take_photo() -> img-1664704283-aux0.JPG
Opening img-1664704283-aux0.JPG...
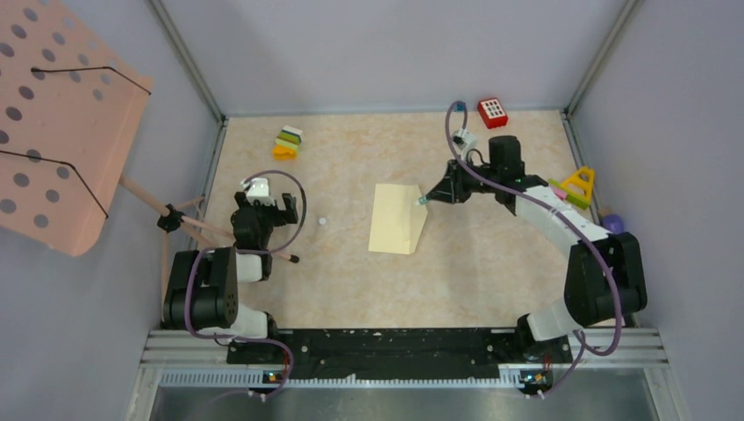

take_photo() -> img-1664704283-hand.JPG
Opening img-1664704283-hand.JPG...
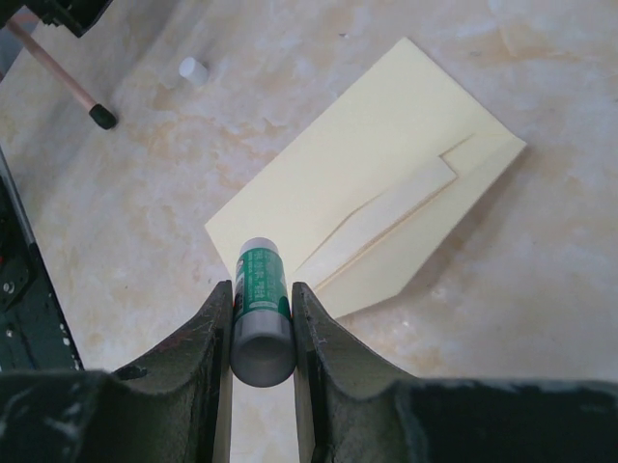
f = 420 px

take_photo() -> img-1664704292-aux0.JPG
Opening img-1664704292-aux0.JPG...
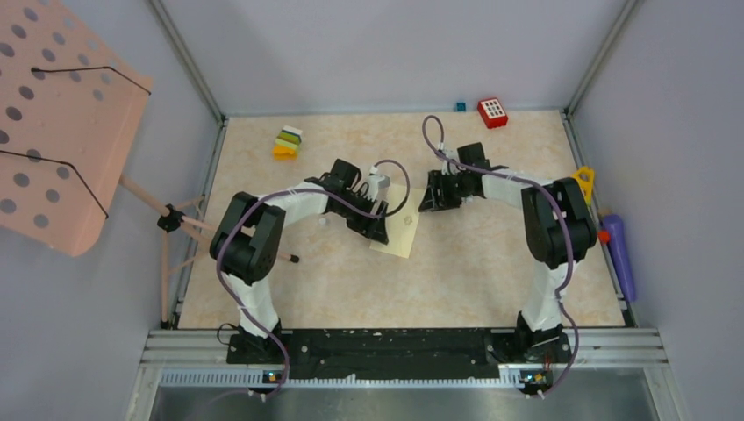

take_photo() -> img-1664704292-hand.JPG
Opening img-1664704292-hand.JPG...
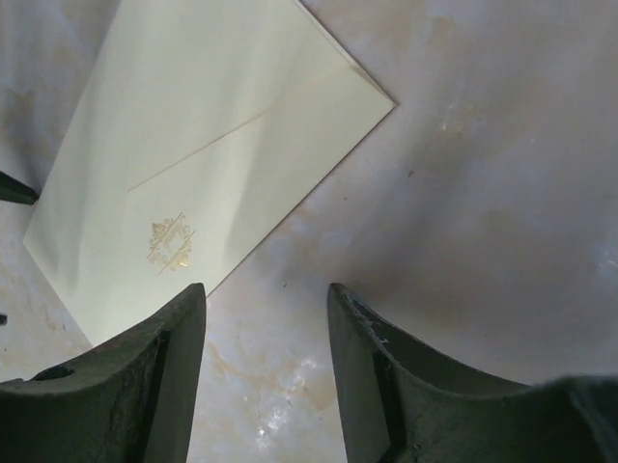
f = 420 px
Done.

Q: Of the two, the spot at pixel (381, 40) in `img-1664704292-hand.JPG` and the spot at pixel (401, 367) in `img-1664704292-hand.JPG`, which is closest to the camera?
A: Should be the spot at pixel (401, 367) in `img-1664704292-hand.JPG`.
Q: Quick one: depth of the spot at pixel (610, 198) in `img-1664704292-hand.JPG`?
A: Around 108 mm.
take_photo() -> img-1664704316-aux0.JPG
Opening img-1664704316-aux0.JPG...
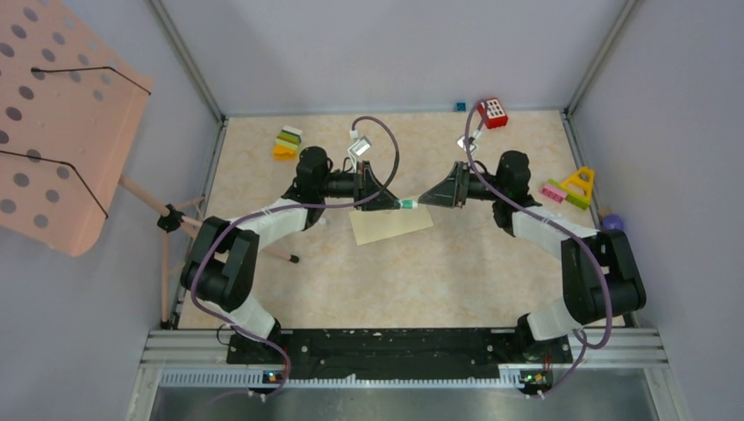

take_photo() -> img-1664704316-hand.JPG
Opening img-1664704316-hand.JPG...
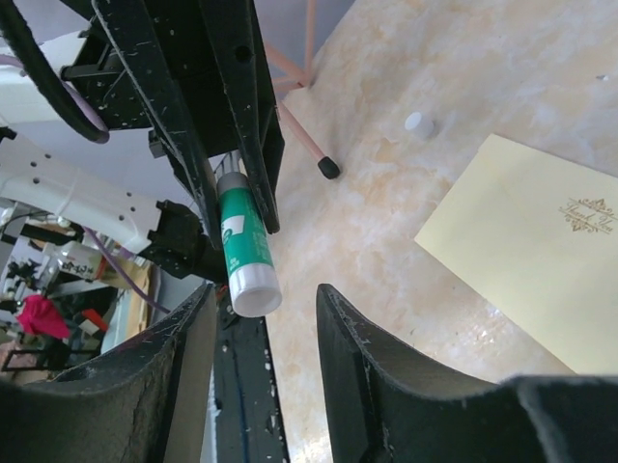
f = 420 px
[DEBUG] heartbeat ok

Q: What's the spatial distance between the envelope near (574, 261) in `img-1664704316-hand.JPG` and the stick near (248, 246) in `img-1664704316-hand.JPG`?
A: The distance is about 218 mm.
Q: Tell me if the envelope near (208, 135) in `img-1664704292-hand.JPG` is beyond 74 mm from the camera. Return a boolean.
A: True
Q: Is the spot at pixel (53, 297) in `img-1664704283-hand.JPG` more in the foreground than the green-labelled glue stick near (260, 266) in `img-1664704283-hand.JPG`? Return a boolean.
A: False
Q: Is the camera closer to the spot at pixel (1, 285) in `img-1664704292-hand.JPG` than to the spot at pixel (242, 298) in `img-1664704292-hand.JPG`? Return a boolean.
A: False
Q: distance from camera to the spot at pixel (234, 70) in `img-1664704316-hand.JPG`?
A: The depth is 187 mm.
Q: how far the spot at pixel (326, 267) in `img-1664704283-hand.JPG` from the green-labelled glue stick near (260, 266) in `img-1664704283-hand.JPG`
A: ~155 mm
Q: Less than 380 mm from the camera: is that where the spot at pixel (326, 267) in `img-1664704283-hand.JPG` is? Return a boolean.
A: True
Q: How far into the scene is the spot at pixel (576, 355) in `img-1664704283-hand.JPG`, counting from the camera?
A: The spot at pixel (576, 355) in `img-1664704283-hand.JPG` sits about 233 mm away.
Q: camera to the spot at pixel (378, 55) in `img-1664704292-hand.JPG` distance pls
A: About 124 mm.
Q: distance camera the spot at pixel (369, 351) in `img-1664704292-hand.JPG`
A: About 89 mm.
